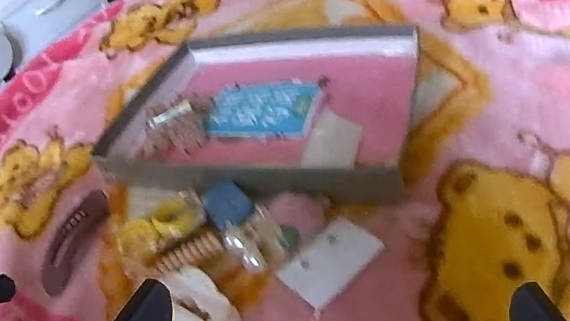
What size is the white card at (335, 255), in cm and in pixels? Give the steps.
Real size ≈ 6.2 cm
Edge pixels: (297, 294), (362, 229)
Apparent size = √((362 - 297)² + (294 - 229)²) = 92 px
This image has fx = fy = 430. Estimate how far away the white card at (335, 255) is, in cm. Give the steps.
Depth = focal length · real size / apparent size = 430 · 6.2 / 92 = 29.0 cm
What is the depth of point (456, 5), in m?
0.514
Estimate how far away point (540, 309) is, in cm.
9.2
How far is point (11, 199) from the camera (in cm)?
39.7
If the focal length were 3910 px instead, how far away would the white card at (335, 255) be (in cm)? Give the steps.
Depth = focal length · real size / apparent size = 3910 · 6.2 / 92 = 263.5 cm
